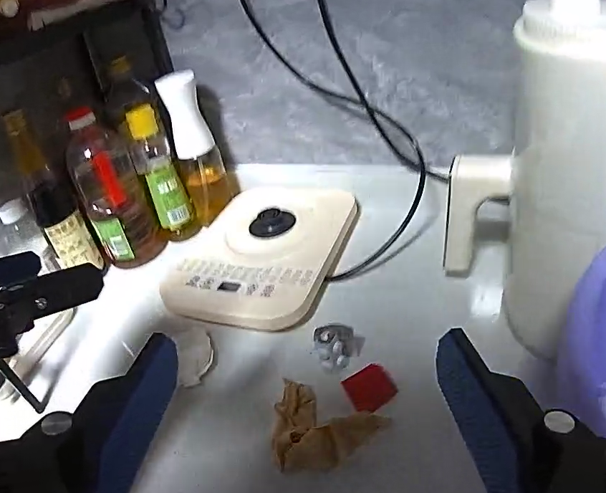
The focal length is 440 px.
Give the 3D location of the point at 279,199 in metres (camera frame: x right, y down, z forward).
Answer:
(-0.031, -0.060, 0.563)

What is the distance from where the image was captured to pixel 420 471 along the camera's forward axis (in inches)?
10.72

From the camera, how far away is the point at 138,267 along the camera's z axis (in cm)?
55.3

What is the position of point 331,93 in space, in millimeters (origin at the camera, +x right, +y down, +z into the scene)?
(33, -176, 486)

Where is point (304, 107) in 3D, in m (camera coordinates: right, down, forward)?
(0.002, -0.169, 0.519)

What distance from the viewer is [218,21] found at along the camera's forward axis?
1.596ft

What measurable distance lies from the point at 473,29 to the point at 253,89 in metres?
0.28

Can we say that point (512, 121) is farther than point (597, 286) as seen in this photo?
Yes

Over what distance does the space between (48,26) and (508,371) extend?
54.7cm

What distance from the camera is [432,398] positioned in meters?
0.32

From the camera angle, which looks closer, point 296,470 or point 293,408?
point 296,470

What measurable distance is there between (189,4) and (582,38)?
46.7cm

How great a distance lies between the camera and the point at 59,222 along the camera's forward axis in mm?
483

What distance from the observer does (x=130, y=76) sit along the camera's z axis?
51.8 centimetres

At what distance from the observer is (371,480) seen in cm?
27.6

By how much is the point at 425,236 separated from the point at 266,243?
179 millimetres

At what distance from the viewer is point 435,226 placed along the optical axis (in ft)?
1.63

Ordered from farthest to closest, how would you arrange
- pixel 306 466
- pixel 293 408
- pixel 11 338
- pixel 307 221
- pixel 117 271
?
pixel 117 271, pixel 307 221, pixel 293 408, pixel 306 466, pixel 11 338

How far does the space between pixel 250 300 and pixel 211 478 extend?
17.4 cm

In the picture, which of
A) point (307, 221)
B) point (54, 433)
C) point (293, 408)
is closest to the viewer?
point (54, 433)

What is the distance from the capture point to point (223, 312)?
41.5cm

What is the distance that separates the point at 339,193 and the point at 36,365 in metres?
0.42

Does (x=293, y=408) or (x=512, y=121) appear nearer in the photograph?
(x=293, y=408)
